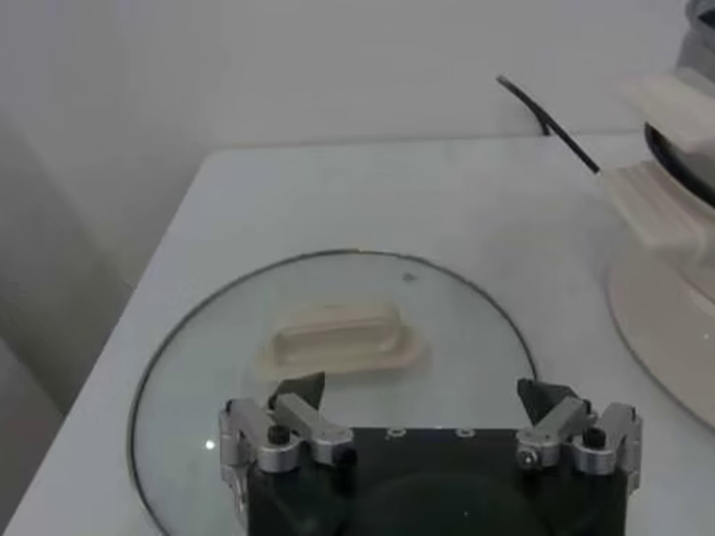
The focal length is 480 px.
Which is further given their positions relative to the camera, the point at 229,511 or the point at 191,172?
the point at 191,172

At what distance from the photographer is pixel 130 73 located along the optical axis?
22.79 inches

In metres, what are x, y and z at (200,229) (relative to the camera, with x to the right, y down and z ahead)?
(-0.159, -0.039, 0.501)

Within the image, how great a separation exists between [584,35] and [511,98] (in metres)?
0.106

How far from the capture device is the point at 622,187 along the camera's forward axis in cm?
28.6

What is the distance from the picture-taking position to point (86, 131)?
62.4cm

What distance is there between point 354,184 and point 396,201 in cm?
6.0

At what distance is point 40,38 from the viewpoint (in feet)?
1.828

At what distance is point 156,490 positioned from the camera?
294 mm

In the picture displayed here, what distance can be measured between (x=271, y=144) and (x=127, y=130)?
17.7 centimetres

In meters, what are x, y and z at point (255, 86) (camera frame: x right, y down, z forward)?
(-0.121, -0.217, 0.586)

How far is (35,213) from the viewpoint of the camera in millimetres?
695

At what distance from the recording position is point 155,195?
2.227 ft

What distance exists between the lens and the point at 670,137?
0.706 feet

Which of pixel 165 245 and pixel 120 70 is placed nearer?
pixel 165 245

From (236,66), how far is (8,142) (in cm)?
31.2

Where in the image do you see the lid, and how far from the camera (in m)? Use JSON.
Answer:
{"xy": [222, 364], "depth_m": 0.359}

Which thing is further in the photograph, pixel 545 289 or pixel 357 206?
pixel 357 206
